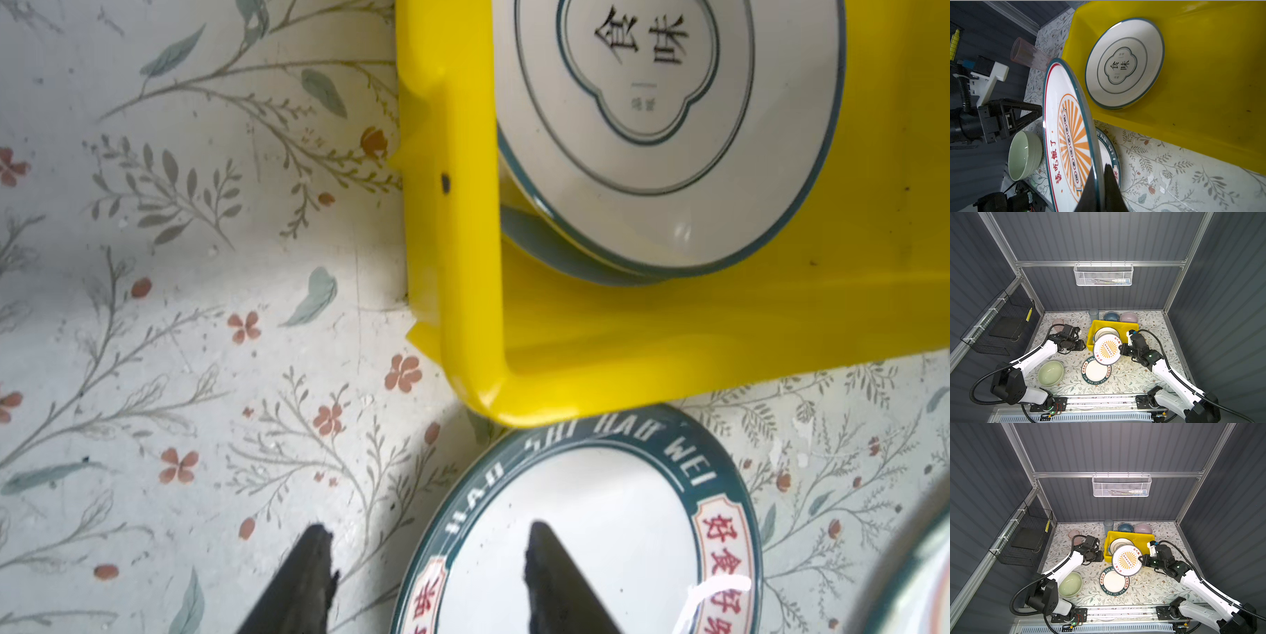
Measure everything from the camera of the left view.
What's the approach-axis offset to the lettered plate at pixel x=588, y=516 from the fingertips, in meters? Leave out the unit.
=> 0.093
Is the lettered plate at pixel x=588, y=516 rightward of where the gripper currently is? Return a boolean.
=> True
